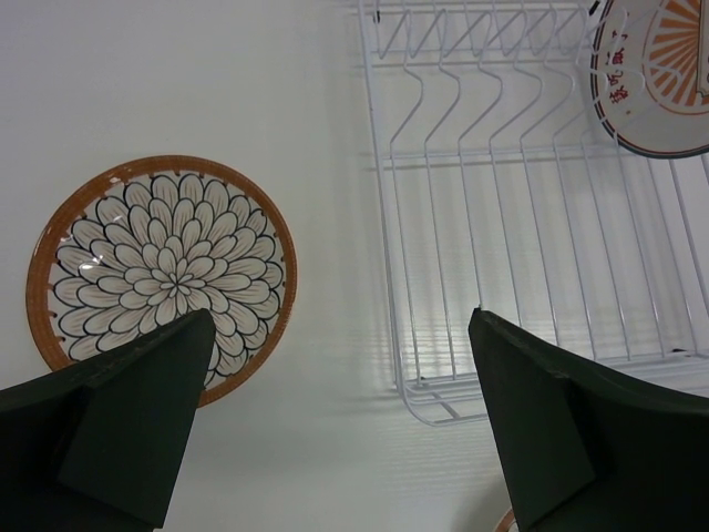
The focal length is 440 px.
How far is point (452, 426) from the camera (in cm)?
35.3
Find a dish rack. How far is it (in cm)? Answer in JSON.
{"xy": [521, 215], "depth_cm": 40.1}
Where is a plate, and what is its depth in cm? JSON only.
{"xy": [166, 237], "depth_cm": 36.7}
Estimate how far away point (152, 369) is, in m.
0.106
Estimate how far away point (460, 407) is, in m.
0.356
